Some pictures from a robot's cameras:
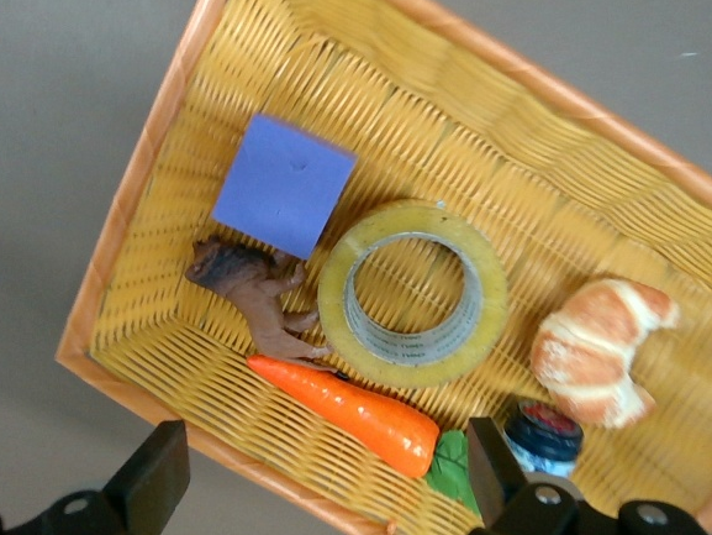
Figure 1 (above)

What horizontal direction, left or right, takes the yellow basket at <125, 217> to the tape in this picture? right
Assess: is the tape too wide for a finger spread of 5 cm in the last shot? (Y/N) Y
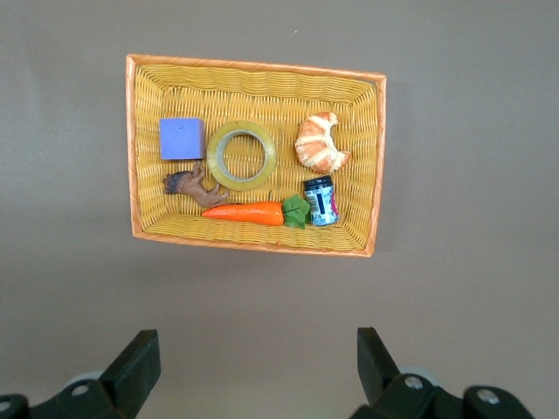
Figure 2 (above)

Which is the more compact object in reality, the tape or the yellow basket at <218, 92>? tape
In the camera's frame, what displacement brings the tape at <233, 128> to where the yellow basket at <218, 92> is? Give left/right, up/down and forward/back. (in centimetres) 2.9 left / 6.9 up / 3.0 forward
